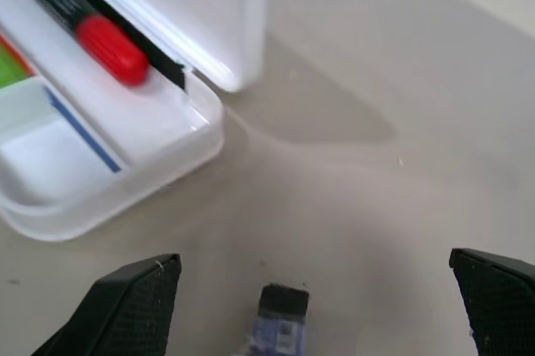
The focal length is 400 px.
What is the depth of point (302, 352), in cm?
11.8
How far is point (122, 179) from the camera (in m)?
0.14
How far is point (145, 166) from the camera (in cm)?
14.8
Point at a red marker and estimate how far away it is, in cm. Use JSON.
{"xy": [101, 37], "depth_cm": 17.6}
